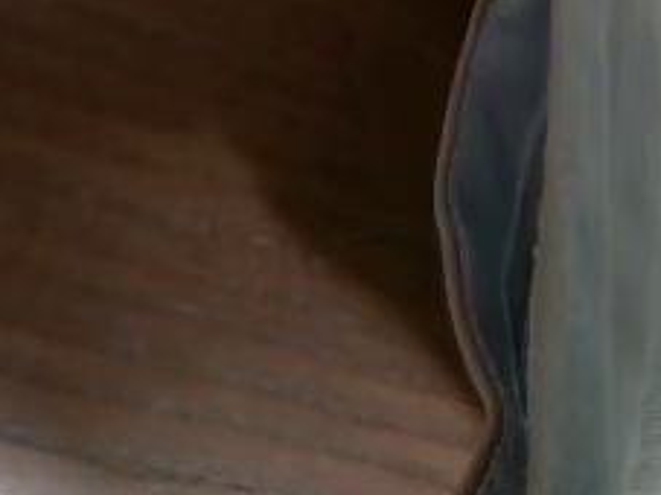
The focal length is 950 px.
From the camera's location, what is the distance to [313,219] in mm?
158

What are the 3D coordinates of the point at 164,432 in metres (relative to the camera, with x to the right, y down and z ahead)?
(-0.025, 0.029, 0.157)

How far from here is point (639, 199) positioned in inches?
6.74

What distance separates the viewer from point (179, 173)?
152 millimetres

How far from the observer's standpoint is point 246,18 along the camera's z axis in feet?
0.498

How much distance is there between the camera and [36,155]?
14.7cm

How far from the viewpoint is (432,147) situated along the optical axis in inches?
6.36

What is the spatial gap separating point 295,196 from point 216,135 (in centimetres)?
1.5

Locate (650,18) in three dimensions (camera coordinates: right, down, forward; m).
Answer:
(0.057, -0.041, 0.165)

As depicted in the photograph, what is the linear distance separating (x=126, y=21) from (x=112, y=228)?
0.097ft

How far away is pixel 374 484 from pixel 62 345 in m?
0.055

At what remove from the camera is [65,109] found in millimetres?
148

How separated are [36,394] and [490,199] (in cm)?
7.7

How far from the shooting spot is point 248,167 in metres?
0.155

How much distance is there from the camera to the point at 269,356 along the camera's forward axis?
159 mm

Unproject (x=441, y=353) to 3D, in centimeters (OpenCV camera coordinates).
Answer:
(2.0, 1.9, 16.7)

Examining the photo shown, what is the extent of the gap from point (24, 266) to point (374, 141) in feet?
0.180
